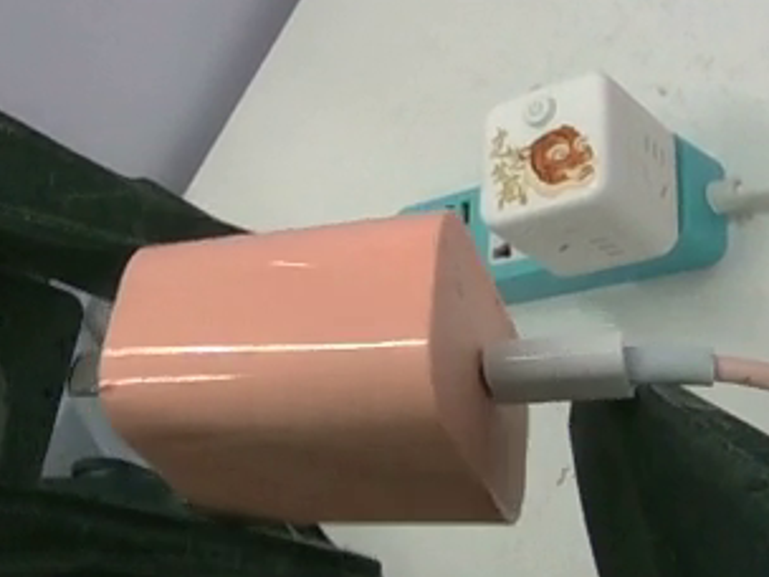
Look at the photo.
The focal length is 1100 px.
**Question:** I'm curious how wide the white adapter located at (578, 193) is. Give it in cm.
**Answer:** 7.8 centimetres

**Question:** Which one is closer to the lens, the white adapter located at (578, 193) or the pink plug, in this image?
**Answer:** the pink plug

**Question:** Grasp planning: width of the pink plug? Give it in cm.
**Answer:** 4.4 centimetres

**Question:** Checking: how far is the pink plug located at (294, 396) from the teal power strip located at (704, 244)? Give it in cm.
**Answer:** 35.7 centimetres

